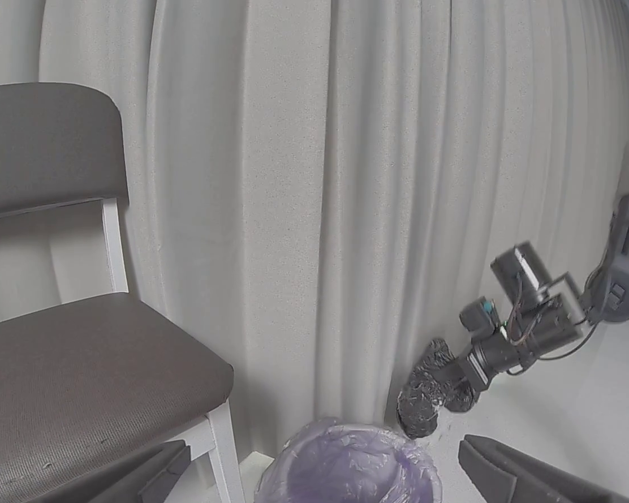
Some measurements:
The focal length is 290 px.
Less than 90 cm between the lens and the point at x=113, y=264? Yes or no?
yes
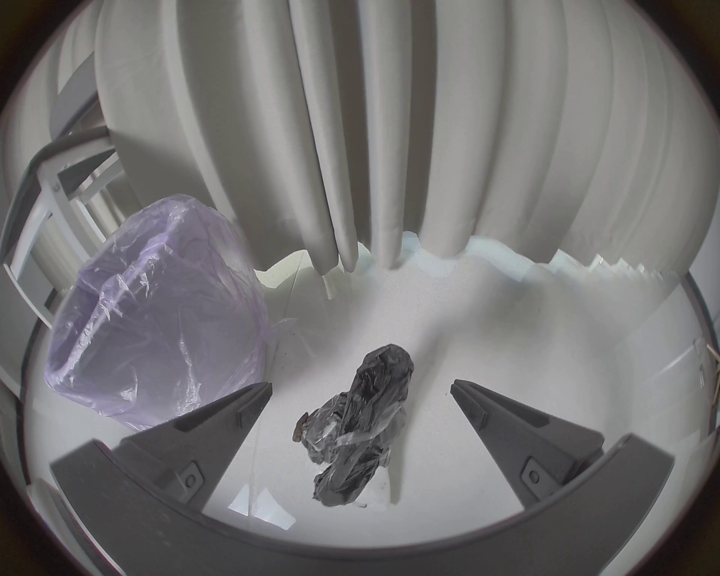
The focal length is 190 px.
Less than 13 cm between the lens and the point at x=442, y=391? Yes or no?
no
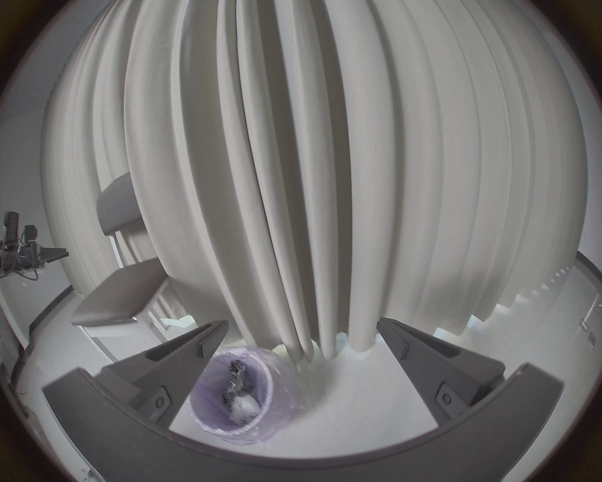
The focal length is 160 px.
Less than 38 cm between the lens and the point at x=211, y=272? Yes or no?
no
